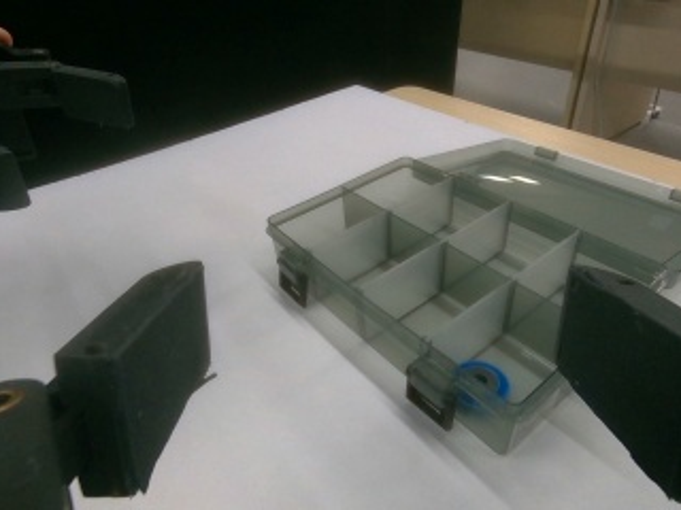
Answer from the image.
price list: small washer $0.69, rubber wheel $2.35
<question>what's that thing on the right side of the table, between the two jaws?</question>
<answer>a clear plastic compartment box</answer>
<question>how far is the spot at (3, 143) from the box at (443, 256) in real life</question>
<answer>They're about 24.8 cm apart.</answer>
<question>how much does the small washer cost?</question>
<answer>$0.69</answer>
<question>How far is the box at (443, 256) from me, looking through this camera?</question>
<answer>Looks like 27.4 cm.</answer>
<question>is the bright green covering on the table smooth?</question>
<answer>the covering on the table is actually white, not green.</answer>
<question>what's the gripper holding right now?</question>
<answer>nothing, it's empty</answer>
